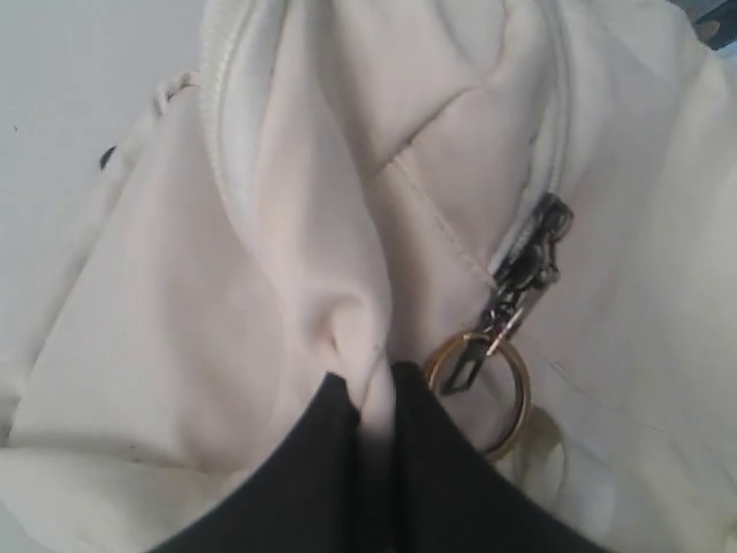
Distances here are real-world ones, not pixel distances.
distance from the spot at column 70, row 142 to the spot at column 259, row 532 is roughly 27.3 cm
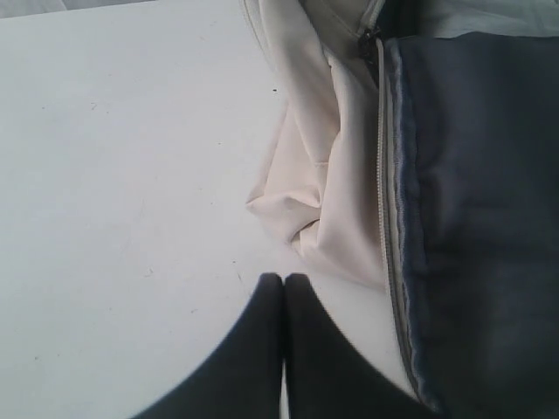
distance from the spot at column 192, row 102 to the spot at column 115, row 195 is roughly 13.4 cm
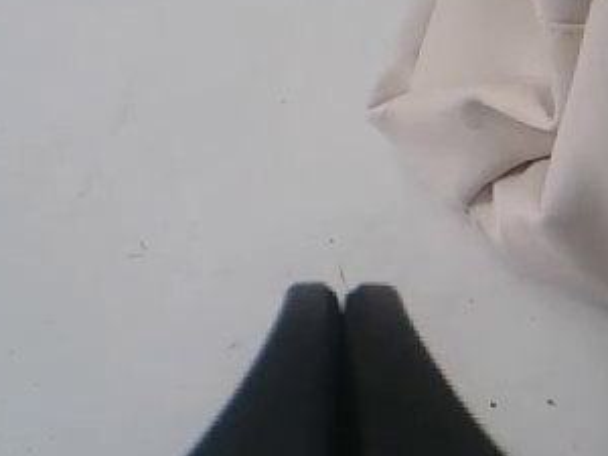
distance from the spot at column 467, row 146 to the spot at column 108, row 35 is roughly 16.2 cm
